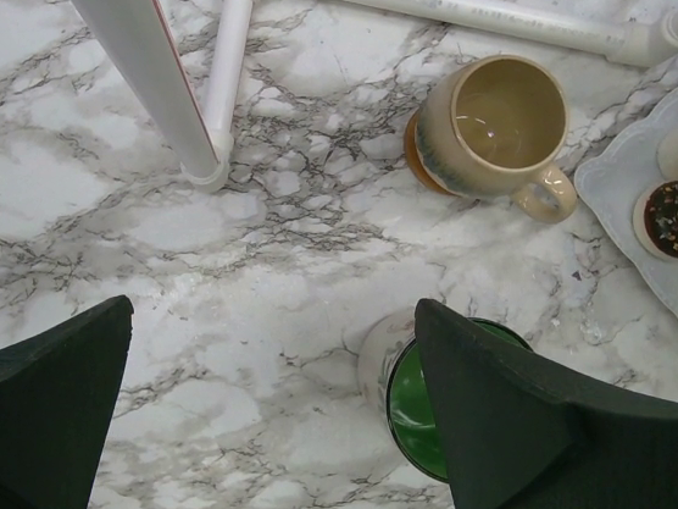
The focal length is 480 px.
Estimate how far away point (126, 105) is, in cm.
41.4
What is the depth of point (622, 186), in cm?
41.9
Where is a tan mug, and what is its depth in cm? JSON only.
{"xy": [487, 136], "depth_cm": 40.0}
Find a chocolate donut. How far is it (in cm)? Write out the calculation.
Position in the image: (657, 211)
Endpoints: (657, 188), (657, 255)
Size in the image = 255 - 188 = 67 px
Physical size ≈ 5.6 cm
Depth = focal length × physical size / size in the image = 480 × 5.6 / 67 = 40.1 cm
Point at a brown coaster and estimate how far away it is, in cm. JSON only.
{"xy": [407, 151], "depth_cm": 41.4}
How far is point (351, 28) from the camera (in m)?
0.428
